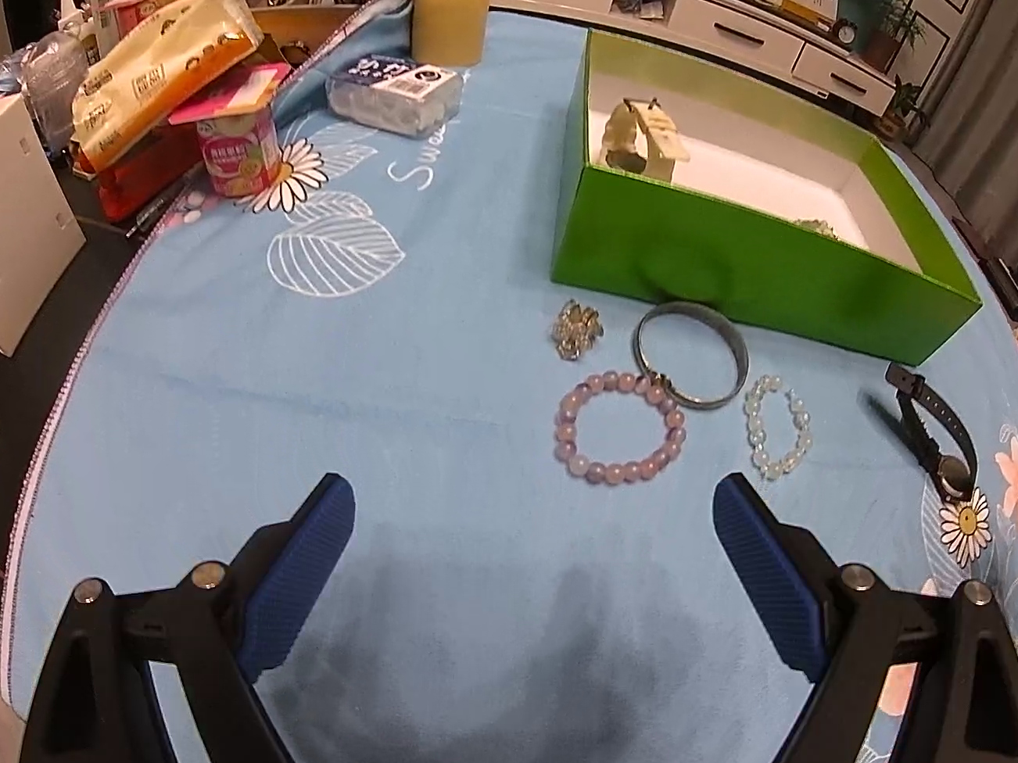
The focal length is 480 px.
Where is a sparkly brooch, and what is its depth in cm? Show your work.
Pixel: (578, 328)
Edges: (555, 350), (594, 309)
Span in the image = √((594 - 555)² + (350 - 309)²) = 57 px
Physical span ≈ 2.6 cm
Distance from the camera = focal length · physical span / span in the image = 480 · 2.6 / 57 = 21.9 cm
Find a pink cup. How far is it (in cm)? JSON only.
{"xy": [238, 150], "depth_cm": 22.1}
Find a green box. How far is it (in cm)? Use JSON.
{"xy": [727, 256], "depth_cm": 21.3}
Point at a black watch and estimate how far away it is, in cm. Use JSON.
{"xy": [931, 430], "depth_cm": 23.5}
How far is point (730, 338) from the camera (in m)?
0.24
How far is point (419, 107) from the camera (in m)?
0.28
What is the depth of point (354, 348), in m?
0.20
